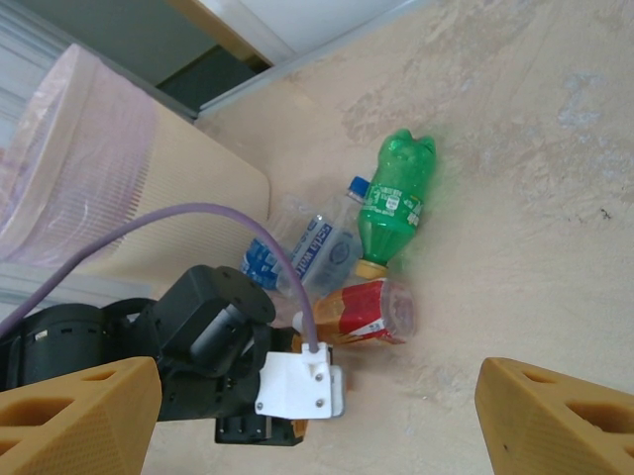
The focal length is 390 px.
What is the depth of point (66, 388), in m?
0.07
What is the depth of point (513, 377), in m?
0.08
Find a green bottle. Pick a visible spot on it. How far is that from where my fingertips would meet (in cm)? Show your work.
Where the fingertips would meet: pixel (317, 375), depth ~ 9.4 cm
Green bottle: pixel (390, 212), depth ~ 38.5 cm
Ahead = object depth - fingertip depth = 38.5 - 9.4 = 29.1 cm
Right of the fingertips ~ 7.4 cm
Down from the fingertips ~ -5.6 cm
Distance = sqrt(ahead**2 + right**2 + down**2) = sqrt(29.1**2 + 7.4**2 + (-5.6)**2) = 30.5 cm
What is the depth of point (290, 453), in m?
0.44
